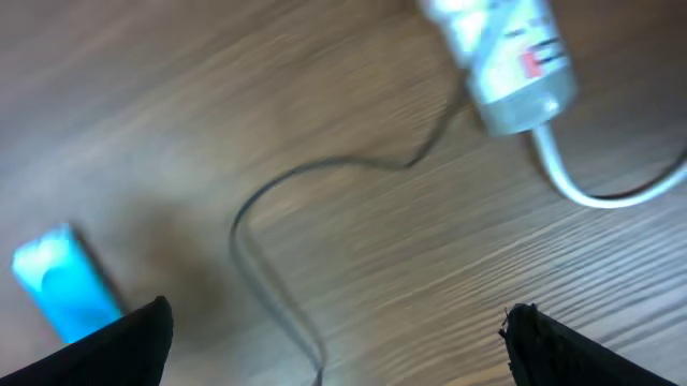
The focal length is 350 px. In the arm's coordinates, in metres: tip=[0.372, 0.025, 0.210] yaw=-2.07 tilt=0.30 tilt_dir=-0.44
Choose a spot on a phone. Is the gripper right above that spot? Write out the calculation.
Phone: at (56, 271)
Going straight down, the gripper lands at: (345, 198)
Gap right in the image: about -0.270 m
Gap up in the image: about -0.072 m
Image right, in the arm's axes = (cos(yaw), sin(yaw)) = (cos(-2.07), sin(-2.07)) = (-0.479, -0.878)
Image up, in the arm's axes = (-sin(yaw), cos(yaw)) = (0.878, -0.479)
Move = gap right * image right + gap up * image up = -0.270 * (-0.479, -0.878) + (-0.072) * (0.878, -0.479) = (0.066, 0.272) m
Target = tip + move = (0.372, 0.025) + (0.066, 0.272) = (0.438, 0.297) m
Length of the move = sqrt(0.066^2 + 0.272^2) = 0.280 m
Lined up (within 0.02 m)? 0.280 >= 0.02, so no
